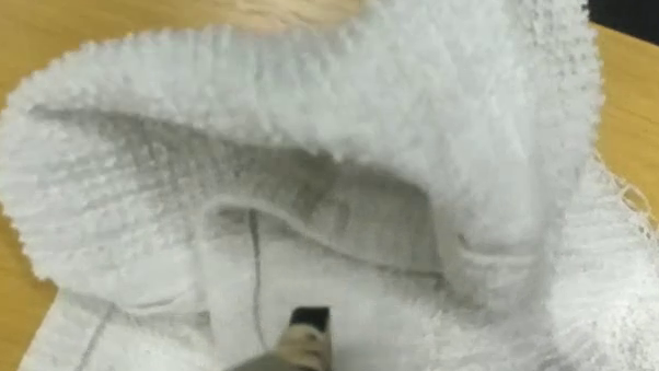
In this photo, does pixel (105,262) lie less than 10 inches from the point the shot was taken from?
Yes.
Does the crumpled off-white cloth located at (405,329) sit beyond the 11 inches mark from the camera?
No.
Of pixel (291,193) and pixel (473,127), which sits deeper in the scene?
Pixel (291,193).
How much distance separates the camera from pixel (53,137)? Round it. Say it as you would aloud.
Eight inches.
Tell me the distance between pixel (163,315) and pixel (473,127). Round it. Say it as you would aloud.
Four inches.
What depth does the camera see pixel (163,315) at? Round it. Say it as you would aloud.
Nine inches.
